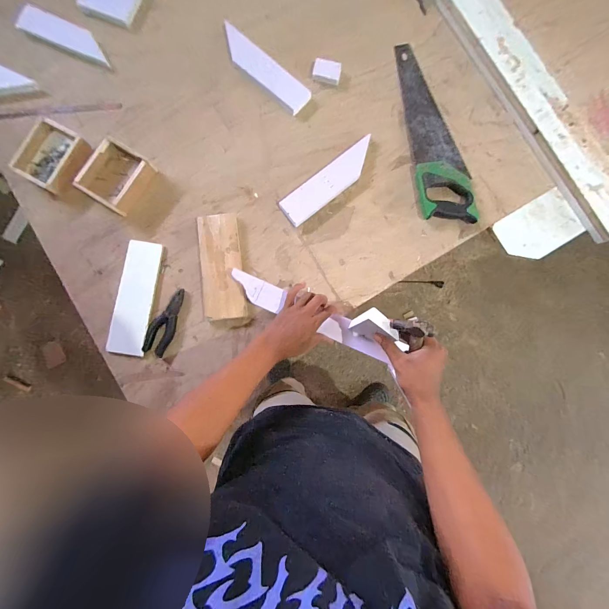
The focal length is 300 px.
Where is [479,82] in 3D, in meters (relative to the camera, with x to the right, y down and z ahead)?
(0.399, -0.505, 0.684)

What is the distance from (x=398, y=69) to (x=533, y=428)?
1.514m

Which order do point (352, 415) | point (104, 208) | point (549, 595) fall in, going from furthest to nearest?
point (549, 595), point (104, 208), point (352, 415)

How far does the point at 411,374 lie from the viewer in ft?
1.501

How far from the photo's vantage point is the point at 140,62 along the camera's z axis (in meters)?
0.668

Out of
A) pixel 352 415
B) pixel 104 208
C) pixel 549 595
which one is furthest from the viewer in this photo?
pixel 549 595

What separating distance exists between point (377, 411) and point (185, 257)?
595 millimetres

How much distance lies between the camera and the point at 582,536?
129.6cm

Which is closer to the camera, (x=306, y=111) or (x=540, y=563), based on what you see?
(x=306, y=111)

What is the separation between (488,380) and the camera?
1.374 meters

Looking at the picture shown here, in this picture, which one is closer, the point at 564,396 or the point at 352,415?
the point at 352,415

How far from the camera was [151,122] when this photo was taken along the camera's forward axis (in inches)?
25.95

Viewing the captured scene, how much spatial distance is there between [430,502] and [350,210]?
55.0cm

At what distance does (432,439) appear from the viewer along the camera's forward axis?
435 millimetres

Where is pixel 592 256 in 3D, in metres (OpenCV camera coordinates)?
(1.372, -0.229, 1.429)

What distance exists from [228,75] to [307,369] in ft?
3.541

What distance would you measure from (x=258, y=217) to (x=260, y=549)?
0.569 metres

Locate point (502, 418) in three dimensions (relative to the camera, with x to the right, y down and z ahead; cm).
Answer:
(89.2, 51.4, 135.0)

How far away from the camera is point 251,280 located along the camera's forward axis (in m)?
0.595

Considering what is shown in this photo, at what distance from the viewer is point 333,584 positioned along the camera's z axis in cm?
24.1

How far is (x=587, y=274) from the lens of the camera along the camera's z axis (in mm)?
1430

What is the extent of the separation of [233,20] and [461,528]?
1063 millimetres
